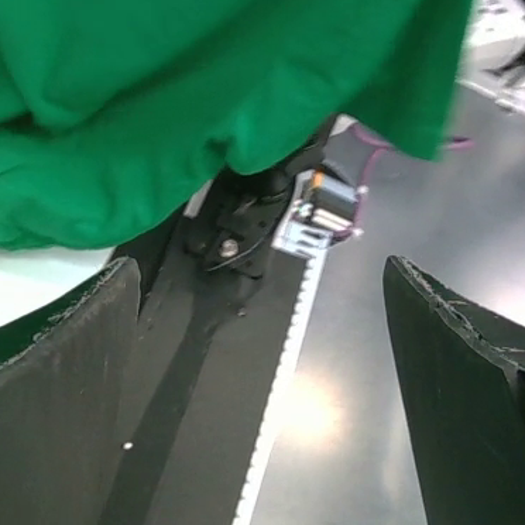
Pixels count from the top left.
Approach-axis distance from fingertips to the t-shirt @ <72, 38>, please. 0.196 m
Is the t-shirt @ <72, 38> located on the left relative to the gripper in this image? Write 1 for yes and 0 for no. 1
